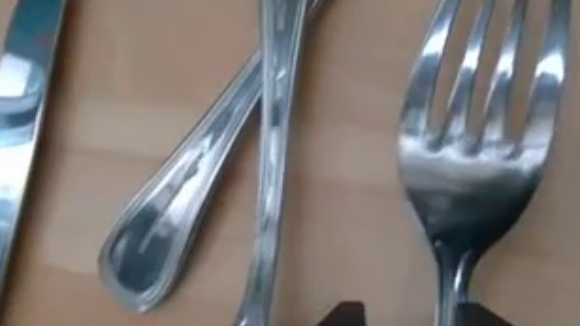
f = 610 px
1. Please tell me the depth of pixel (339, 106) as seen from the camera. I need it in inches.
5.6 inches
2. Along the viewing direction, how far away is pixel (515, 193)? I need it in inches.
4.5 inches
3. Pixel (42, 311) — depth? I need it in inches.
6.4 inches
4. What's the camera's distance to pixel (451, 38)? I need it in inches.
5.3 inches
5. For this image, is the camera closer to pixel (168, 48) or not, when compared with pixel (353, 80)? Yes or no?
no
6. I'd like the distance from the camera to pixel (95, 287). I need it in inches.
6.3 inches
